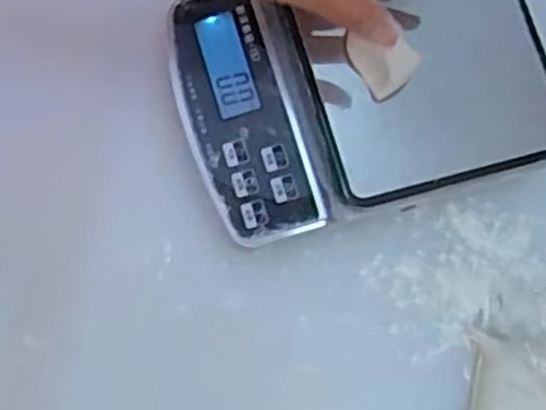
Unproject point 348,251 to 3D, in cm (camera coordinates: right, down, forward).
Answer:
(4.5, 2.8, 45.1)

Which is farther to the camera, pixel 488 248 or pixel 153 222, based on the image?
pixel 488 248

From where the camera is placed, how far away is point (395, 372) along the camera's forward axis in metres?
0.45

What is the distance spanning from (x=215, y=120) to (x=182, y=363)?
139mm

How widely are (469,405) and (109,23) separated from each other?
11.97 inches

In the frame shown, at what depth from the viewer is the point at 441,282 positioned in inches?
18.29

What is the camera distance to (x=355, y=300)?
447 millimetres

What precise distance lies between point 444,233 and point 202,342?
0.540 ft

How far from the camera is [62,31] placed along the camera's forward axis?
0.42m

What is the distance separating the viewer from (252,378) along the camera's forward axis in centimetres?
42.4

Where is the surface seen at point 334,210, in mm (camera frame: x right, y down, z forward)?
(34, 3, 422)

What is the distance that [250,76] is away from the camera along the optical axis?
430 millimetres

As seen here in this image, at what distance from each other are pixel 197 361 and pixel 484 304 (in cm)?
17.9

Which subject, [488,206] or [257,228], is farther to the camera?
[488,206]

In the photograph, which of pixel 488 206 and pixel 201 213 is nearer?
pixel 201 213

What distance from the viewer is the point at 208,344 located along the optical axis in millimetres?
424

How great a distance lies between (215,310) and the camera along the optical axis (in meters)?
0.43

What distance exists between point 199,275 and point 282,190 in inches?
2.73

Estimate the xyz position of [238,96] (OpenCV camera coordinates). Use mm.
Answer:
(-20, -63, 430)

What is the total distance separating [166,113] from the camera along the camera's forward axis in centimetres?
43.2
